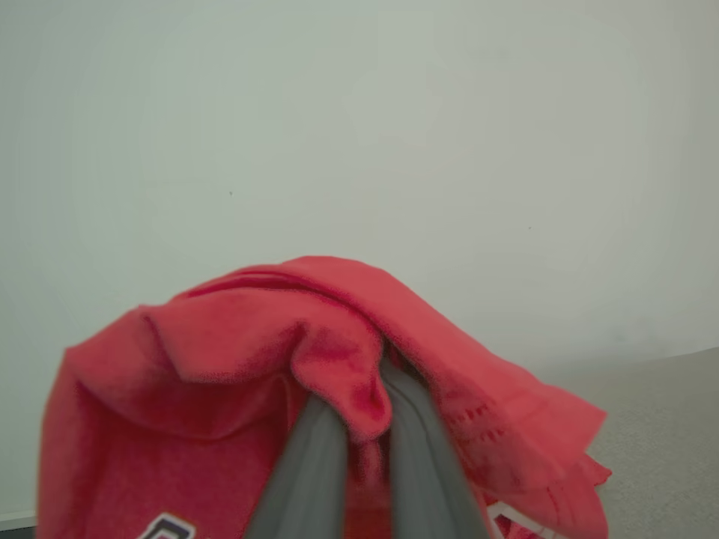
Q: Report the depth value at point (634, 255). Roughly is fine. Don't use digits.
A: Thirty-one inches.
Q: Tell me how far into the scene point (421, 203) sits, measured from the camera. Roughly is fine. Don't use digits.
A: Twenty-five inches.
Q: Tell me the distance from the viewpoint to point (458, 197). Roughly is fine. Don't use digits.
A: Twenty-six inches.
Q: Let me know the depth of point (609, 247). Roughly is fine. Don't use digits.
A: Thirty inches.
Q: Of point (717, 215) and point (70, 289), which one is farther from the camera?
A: Point (717, 215).
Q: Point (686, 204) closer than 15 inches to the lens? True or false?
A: False.
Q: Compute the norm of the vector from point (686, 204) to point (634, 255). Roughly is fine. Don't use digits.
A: Seven inches.
